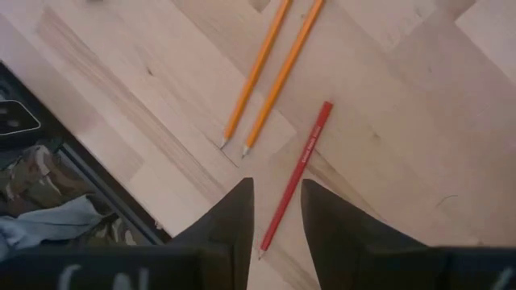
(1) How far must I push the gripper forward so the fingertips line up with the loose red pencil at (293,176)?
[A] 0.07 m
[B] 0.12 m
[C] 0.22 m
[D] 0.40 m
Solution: [B]
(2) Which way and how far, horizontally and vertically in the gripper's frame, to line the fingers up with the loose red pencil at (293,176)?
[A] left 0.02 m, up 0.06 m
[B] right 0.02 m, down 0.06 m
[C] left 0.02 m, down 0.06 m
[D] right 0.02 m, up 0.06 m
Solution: [B]
